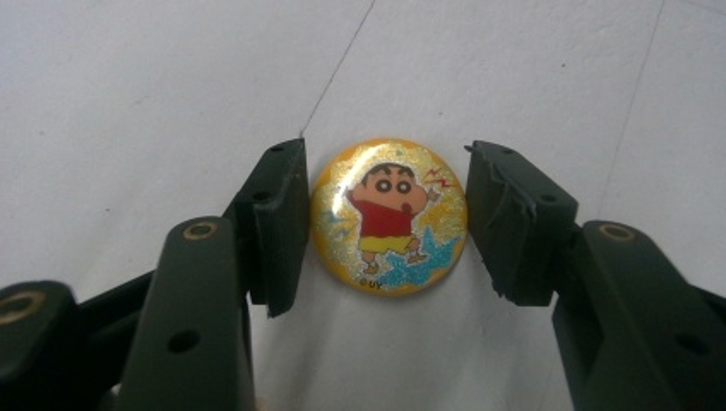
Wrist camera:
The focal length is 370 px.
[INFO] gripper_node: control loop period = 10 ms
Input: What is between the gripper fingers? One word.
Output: Badge
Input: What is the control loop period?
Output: The control loop period is 10 ms.
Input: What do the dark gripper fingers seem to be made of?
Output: They seem to be made of black plastic.
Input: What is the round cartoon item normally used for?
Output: It is normally pinned to clothes or bags as decoration.
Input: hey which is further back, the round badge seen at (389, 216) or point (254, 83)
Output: point (254, 83)
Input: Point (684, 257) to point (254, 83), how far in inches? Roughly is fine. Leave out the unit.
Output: 6
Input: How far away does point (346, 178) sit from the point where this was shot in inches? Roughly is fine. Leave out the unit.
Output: 4
